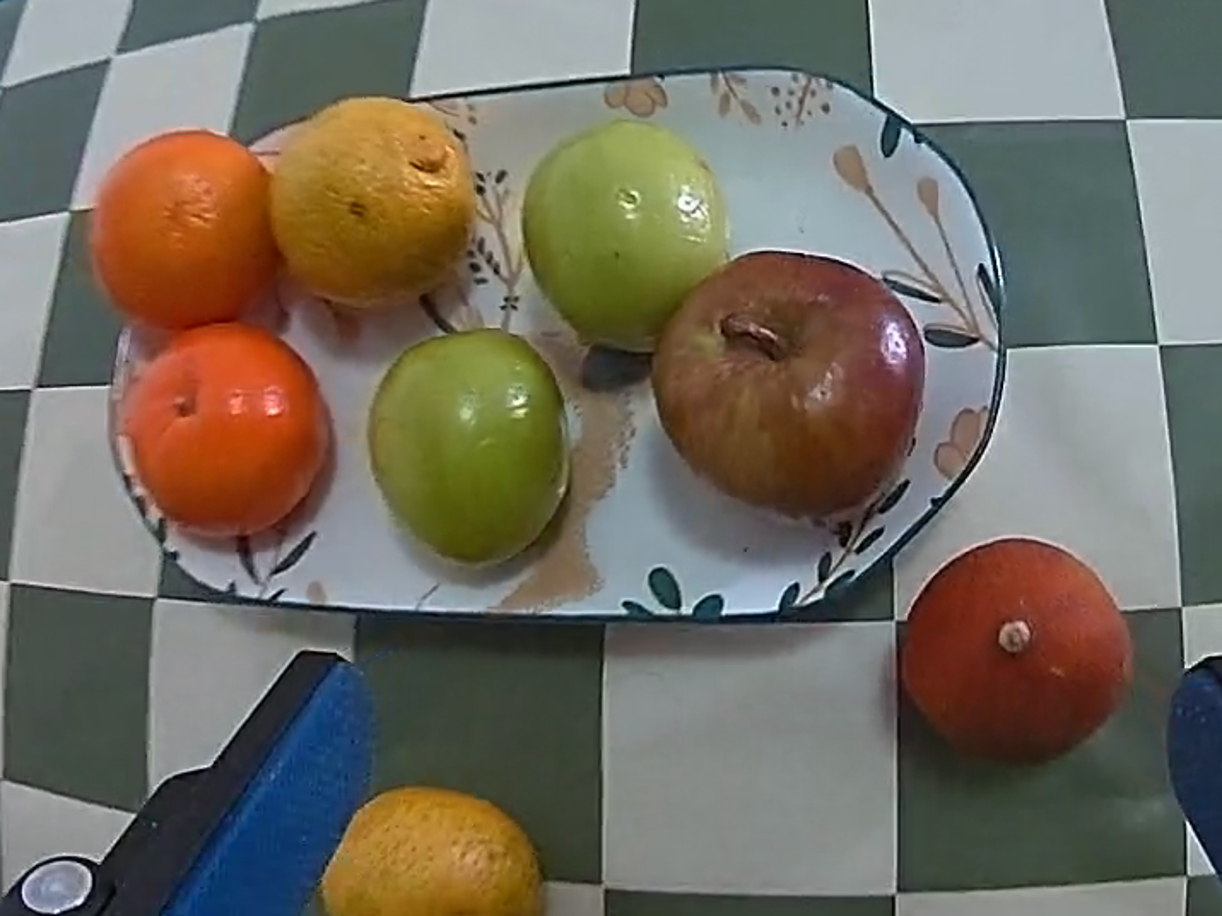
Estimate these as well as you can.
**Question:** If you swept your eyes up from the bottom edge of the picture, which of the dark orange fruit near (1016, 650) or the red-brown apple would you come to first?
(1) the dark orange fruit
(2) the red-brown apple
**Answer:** 1

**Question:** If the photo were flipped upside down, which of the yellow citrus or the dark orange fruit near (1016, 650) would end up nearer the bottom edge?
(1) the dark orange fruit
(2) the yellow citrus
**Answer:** 2

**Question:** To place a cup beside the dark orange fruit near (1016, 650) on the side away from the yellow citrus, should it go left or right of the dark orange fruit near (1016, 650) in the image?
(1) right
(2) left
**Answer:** 1

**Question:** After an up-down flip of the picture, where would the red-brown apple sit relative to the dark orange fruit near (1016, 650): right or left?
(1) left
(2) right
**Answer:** 1

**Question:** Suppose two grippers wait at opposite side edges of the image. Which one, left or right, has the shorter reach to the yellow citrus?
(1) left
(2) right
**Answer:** 1

